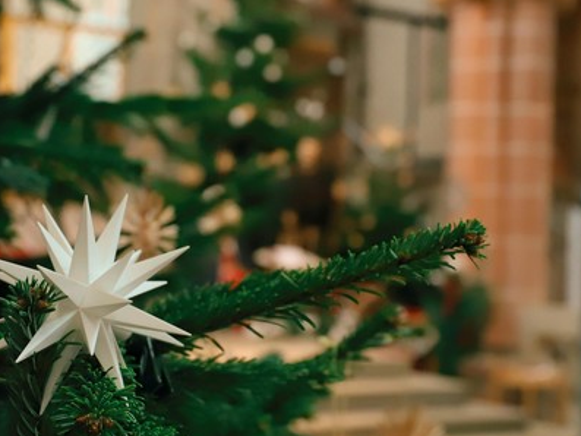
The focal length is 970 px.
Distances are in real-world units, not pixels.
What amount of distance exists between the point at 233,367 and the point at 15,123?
64 centimetres

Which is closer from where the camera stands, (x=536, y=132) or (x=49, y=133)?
(x=49, y=133)

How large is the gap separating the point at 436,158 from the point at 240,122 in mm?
6448

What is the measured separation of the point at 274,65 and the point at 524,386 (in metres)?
3.83

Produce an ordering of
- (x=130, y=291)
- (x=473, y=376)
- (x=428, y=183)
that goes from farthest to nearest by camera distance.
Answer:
(x=428, y=183) > (x=473, y=376) > (x=130, y=291)

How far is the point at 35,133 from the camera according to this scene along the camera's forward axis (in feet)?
4.32

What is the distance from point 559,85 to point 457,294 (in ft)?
17.5

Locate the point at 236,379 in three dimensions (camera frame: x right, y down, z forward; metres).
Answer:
(-0.05, 0.14, 0.82)

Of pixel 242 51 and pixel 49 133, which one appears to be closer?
pixel 49 133

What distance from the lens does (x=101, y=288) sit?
60 centimetres

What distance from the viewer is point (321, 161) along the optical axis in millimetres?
10889

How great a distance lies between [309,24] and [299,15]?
0.19 meters

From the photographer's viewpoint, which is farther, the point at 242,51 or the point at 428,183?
the point at 428,183

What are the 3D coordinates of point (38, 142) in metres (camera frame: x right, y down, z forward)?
(-0.33, -0.10, 1.27)

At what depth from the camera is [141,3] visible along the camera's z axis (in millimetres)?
11110

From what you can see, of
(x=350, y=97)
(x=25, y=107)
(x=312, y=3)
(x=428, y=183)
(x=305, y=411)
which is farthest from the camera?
(x=350, y=97)

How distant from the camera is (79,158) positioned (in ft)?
4.23

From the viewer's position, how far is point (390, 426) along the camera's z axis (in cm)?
147

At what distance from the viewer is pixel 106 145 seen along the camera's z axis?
4.66 feet

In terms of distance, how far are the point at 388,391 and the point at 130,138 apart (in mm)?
4693

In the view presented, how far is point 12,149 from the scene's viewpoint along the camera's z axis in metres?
1.25

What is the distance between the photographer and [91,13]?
10.4 meters

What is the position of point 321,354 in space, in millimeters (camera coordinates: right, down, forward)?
(32, 142, 1012)
